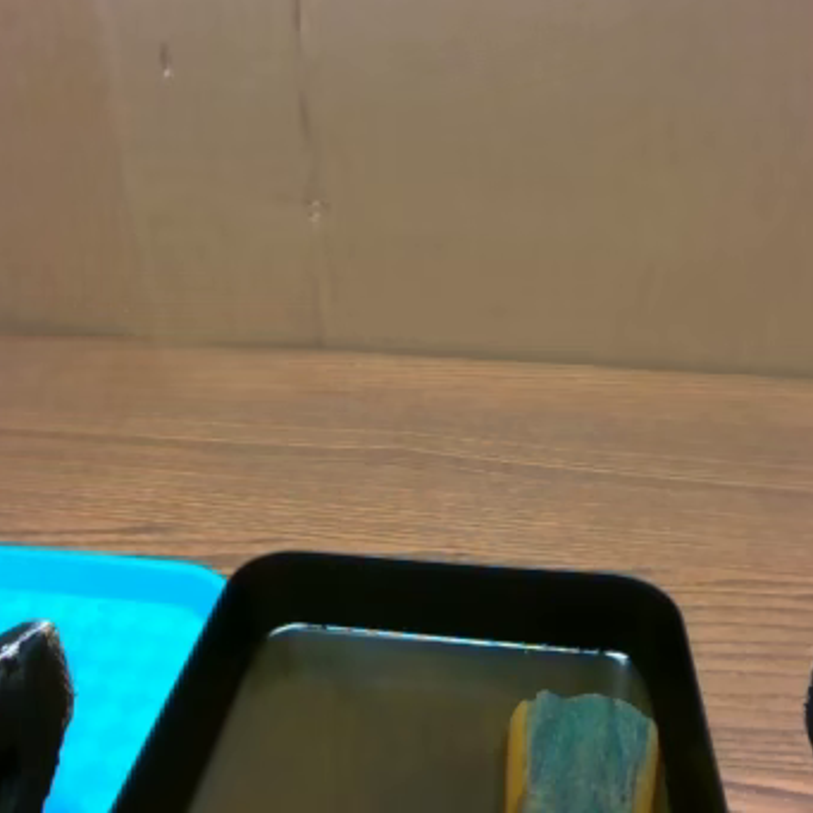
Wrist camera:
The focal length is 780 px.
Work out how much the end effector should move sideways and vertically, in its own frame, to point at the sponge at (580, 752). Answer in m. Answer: 0.049 meters right, then 0.153 meters down
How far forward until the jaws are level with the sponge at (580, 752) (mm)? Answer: approximately 115 millimeters
